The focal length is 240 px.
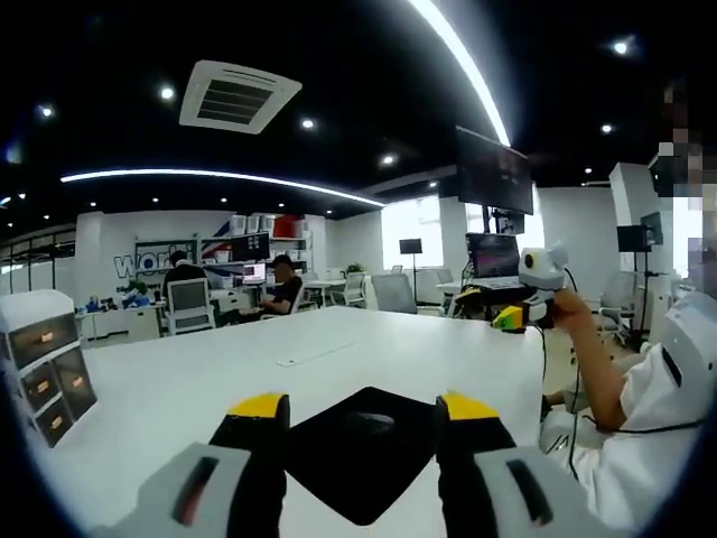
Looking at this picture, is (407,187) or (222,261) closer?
(222,261)

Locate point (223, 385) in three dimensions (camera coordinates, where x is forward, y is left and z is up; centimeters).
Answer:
(43.0, 31.5, -22.7)

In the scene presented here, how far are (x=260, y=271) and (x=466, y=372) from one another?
114.59 inches

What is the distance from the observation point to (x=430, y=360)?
1.877 feet

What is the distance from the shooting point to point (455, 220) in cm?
477.9

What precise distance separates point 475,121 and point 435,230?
3.037m

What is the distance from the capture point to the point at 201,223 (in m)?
4.132

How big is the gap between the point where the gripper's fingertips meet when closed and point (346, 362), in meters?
0.490

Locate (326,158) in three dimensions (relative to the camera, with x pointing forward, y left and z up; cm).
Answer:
(352.7, 60.8, 210.5)

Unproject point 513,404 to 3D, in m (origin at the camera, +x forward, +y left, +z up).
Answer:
(0.317, -0.268, -0.213)

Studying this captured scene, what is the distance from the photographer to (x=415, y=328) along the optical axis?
87.9 cm

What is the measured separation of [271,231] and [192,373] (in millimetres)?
5082

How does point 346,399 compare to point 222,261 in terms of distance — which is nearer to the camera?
point 346,399

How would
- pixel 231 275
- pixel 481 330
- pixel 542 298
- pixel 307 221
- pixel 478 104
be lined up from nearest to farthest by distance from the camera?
pixel 542 298, pixel 481 330, pixel 478 104, pixel 231 275, pixel 307 221

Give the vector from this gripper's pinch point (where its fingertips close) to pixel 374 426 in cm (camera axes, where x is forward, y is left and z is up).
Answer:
(17.2, -2.0, -15.5)

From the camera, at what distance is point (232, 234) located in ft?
14.440

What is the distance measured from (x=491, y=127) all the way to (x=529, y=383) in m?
3.302

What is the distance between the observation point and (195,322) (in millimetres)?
1882

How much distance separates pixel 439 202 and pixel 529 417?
17.639 ft

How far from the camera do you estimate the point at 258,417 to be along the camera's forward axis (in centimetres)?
7.3

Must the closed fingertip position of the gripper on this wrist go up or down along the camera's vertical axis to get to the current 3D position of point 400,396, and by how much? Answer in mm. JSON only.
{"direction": "down", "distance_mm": 162}

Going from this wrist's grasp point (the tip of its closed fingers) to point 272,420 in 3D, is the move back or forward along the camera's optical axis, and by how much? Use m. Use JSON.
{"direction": "back", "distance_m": 0.051}

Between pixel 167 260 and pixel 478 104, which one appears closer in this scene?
pixel 478 104

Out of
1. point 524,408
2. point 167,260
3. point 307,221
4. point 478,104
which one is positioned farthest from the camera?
point 307,221

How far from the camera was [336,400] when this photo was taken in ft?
1.325

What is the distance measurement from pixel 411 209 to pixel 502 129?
3.664 metres

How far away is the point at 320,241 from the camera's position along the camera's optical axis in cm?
632.2
